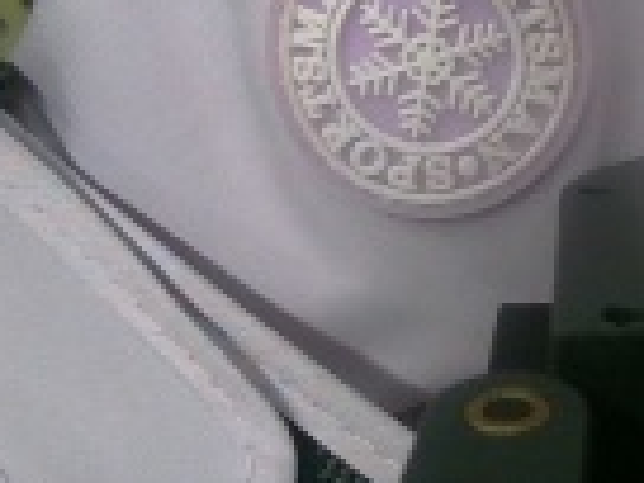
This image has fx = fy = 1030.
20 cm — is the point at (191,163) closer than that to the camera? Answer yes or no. Yes
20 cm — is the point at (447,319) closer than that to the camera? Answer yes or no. Yes
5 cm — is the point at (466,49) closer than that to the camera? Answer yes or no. No
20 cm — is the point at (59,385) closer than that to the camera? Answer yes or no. Yes
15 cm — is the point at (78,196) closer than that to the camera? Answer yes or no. Yes
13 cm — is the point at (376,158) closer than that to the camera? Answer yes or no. Yes
